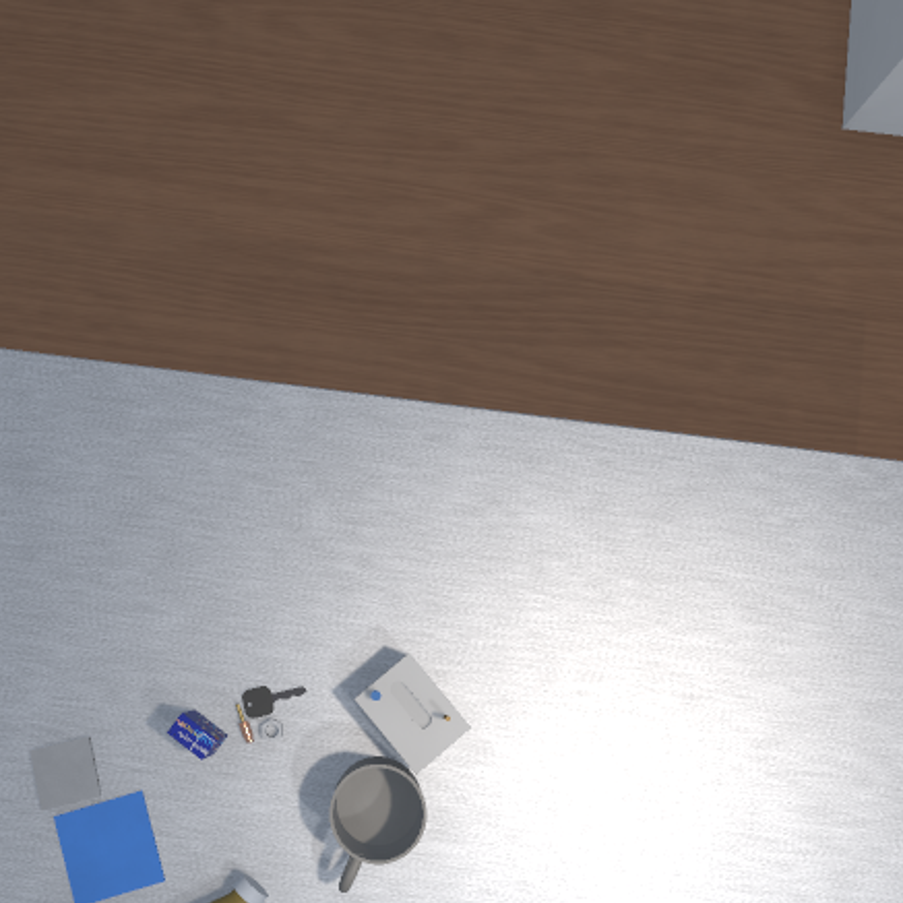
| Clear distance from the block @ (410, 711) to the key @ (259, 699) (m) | 0.047 |
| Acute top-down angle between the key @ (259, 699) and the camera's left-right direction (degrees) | 14 |
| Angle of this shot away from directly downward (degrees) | 12 |
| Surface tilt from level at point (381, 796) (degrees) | 0 |
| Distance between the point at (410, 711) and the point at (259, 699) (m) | 0.155 |
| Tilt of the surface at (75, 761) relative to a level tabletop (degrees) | 0 |
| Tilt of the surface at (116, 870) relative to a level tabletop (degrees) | 0 |
